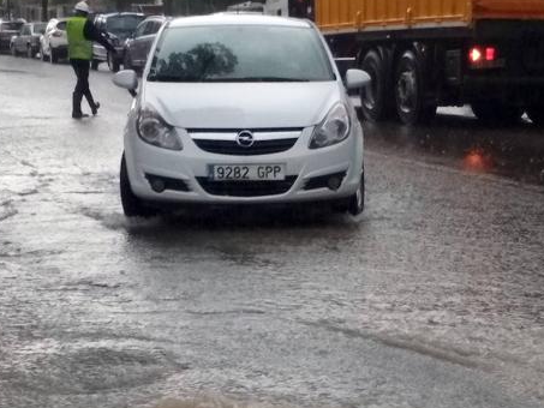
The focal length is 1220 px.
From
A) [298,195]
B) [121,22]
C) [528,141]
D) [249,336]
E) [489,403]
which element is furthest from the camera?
[121,22]

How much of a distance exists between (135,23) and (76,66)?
72.1 ft

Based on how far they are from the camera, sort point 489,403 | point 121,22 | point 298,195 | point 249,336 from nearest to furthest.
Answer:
point 489,403 → point 249,336 → point 298,195 → point 121,22

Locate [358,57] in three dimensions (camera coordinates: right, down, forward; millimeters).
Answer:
(1502, -2554, 21246)

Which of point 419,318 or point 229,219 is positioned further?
point 229,219

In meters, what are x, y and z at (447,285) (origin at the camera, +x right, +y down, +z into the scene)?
(1.04, 0.48, 7.27)

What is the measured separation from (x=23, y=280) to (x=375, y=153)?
7.88 meters

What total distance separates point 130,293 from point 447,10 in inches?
458

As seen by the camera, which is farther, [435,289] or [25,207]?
[25,207]

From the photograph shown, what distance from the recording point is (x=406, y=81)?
63.4 feet

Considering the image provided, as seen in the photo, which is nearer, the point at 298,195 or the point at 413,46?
the point at 298,195

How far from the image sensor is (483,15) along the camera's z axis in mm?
16908

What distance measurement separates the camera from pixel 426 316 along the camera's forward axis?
648 cm

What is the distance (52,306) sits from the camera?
679cm

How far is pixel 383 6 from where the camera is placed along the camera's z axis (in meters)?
20.0

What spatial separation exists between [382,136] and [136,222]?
826 cm

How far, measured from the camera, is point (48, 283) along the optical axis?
24.3 feet

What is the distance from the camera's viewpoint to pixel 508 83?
17522mm

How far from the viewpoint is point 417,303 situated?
678cm

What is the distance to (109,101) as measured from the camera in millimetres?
23979

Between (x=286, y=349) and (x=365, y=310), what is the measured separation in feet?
2.93

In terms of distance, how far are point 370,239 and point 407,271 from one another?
44.7 inches

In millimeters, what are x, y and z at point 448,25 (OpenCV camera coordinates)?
(2551, -2577, 17676)
